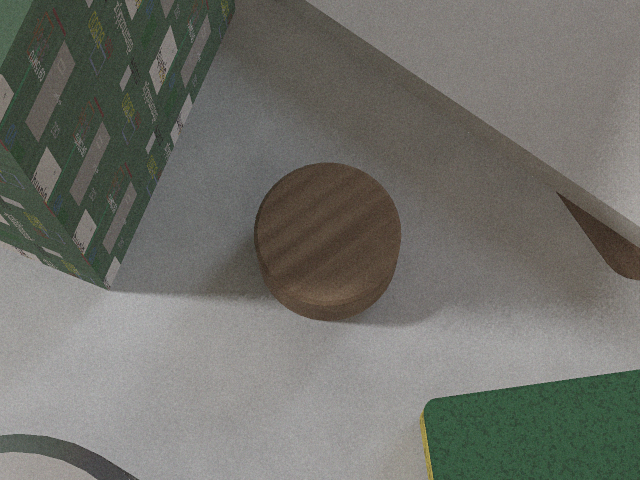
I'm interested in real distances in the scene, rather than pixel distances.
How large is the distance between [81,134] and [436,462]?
130mm

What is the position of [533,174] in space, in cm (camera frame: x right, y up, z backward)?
(6.2, 1.9, -43.2)

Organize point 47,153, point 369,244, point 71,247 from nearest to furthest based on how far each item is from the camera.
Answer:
point 47,153, point 71,247, point 369,244

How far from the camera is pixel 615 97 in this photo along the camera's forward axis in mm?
421

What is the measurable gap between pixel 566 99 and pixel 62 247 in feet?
0.48

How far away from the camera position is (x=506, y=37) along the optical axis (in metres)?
0.43

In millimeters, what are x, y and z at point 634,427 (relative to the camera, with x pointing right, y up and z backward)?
(83, -49, -392)

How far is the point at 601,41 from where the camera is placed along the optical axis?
42.5cm

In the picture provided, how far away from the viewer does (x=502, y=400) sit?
0.39 metres

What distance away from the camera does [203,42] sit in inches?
16.54

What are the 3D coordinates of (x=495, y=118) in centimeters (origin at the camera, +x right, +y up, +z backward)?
(5.0, 3.4, -42.0)

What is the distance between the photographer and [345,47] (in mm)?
442

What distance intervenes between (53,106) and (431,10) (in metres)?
0.15

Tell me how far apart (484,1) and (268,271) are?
10.2 centimetres

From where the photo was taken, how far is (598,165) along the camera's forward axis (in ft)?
1.37

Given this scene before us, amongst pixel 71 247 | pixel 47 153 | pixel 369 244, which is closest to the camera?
pixel 47 153

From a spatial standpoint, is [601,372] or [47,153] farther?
[601,372]

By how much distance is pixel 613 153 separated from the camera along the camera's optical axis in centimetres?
41.7

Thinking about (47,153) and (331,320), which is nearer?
(47,153)

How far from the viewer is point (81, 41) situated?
310 mm

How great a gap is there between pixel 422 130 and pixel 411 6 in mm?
36

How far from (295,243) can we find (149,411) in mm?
64
